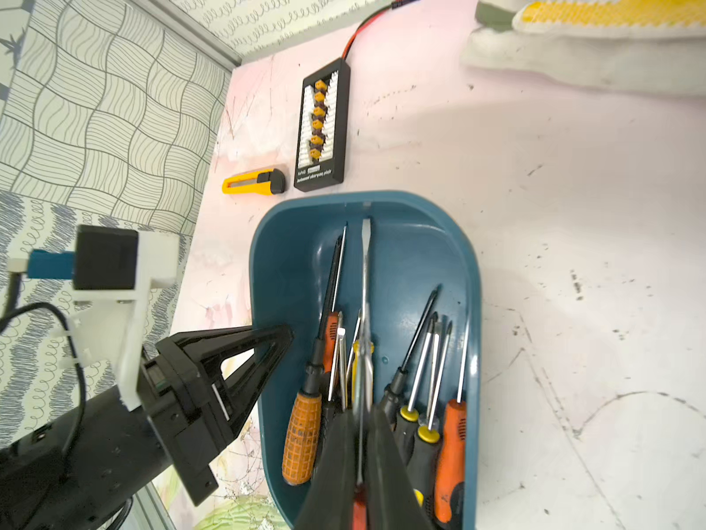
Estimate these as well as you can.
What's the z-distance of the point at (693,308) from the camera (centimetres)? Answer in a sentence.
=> Along the camera's viewing axis, the point at (693,308) is 16.6 centimetres out.
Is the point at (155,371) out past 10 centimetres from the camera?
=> yes
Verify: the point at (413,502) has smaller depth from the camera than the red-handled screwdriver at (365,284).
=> yes
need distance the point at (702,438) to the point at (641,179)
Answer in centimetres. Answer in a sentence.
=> A string stretched from the point at (702,438) to the point at (641,179) would measure 14.1 centimetres.
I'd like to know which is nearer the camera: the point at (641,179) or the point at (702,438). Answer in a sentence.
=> Of the point at (641,179) and the point at (702,438), nearest the camera position is the point at (702,438).
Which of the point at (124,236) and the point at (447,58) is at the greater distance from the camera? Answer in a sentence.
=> In terms of distance to the camera, between the point at (124,236) and the point at (447,58) the larger belongs to the point at (447,58).
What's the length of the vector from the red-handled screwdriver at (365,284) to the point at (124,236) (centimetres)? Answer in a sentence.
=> Going straight from the red-handled screwdriver at (365,284) to the point at (124,236) covers 15.8 centimetres.
